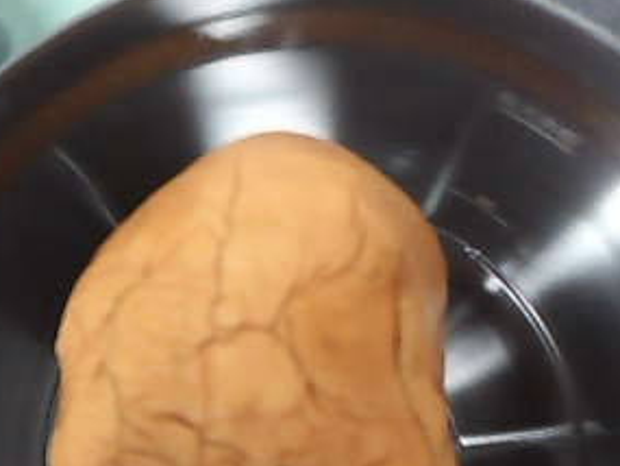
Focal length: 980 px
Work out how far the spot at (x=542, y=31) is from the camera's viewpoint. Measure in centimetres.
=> 16.0
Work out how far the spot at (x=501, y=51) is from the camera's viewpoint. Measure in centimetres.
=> 16.5
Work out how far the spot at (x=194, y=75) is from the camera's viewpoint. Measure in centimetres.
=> 17.1
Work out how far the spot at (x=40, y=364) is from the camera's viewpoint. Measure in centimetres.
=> 17.5
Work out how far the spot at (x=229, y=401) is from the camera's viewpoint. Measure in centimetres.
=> 10.2
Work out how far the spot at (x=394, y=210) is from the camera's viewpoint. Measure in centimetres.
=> 12.1
